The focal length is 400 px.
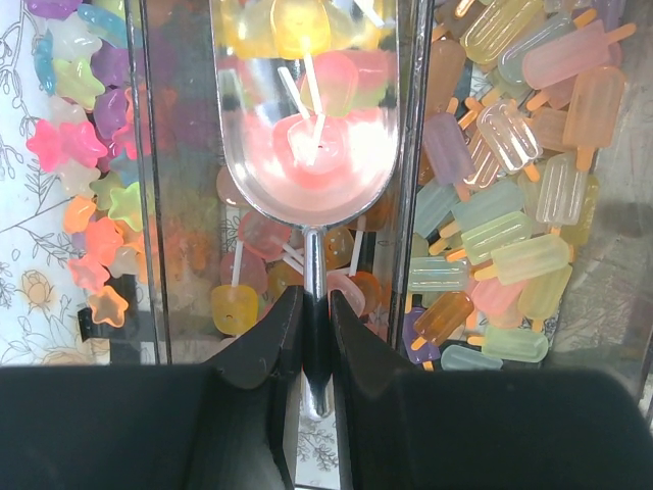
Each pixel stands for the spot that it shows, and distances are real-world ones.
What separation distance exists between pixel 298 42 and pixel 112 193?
0.376 ft

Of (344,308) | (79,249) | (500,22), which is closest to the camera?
(344,308)

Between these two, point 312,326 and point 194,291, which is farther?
point 194,291

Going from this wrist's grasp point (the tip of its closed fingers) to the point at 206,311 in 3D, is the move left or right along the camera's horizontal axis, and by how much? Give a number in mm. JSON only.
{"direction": "left", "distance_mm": 50}

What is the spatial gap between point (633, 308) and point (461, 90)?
0.123m

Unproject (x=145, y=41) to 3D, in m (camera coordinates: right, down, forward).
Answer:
(-0.065, -0.077, 0.148)

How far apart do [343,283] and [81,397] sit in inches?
5.57

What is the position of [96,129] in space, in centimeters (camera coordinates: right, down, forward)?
(-9.8, -5.3, 17.5)

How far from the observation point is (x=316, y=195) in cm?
12.6

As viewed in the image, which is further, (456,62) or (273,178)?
(456,62)

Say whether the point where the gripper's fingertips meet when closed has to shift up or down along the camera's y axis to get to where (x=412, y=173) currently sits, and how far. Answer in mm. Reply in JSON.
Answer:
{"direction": "up", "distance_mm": 45}

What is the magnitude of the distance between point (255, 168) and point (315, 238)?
0.094 ft

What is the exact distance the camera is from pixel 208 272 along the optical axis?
0.183 m

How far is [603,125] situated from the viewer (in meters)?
0.150

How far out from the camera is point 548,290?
0.164 m

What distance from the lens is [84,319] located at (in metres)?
0.212

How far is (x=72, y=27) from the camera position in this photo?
0.161 metres

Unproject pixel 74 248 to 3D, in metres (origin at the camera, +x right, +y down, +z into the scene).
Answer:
(-0.124, 0.000, 0.202)

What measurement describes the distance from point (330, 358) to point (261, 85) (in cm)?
8.5

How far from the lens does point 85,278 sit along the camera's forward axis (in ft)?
0.645

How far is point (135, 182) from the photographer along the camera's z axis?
17.7 centimetres

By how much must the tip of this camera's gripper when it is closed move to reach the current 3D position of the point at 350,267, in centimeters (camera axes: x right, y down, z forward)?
(1.5, -1.0, 2.4)

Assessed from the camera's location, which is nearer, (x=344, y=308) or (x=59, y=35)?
(x=344, y=308)

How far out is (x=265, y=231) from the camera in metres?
0.176

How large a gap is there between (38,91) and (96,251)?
0.078 m

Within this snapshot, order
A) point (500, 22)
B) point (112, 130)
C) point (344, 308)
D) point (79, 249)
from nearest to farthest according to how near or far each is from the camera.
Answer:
point (344, 308) < point (500, 22) < point (112, 130) < point (79, 249)

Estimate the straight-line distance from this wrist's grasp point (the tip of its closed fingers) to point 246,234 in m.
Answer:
0.049
